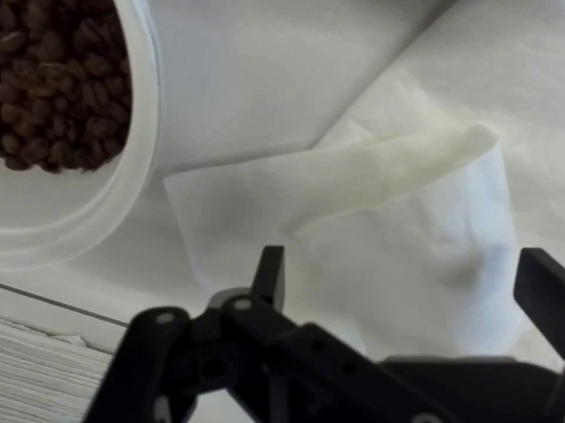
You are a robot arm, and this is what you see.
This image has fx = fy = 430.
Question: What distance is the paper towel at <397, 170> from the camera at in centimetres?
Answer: 15.8 cm

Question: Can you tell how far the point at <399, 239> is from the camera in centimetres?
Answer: 15.6 cm

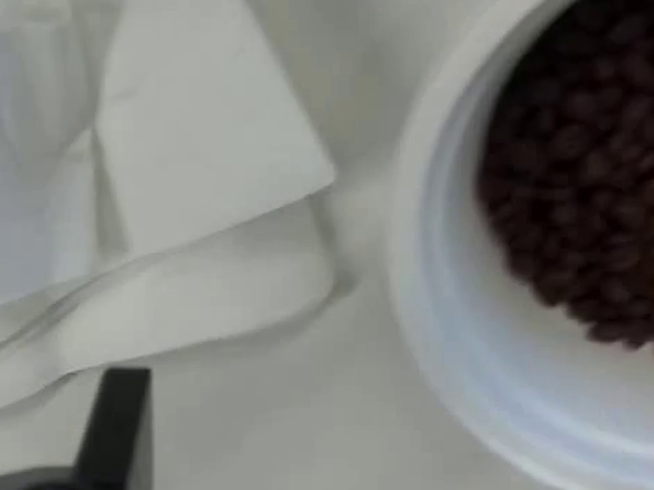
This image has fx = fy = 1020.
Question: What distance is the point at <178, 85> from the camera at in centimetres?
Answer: 29.3 cm

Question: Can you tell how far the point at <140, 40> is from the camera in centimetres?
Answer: 28.9 cm

